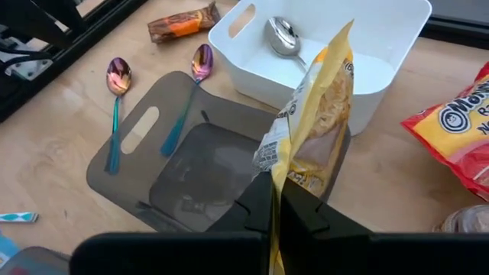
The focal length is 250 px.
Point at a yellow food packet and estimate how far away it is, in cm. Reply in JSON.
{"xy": [313, 125], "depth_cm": 10.1}
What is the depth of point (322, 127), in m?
0.104
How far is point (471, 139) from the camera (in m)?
0.187
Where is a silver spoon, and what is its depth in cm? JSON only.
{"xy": [283, 34], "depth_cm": 33.1}
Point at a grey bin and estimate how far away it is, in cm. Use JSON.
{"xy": [194, 172], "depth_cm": 28.2}
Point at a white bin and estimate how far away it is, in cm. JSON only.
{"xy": [382, 46], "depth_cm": 29.4}
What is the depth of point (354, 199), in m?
0.232
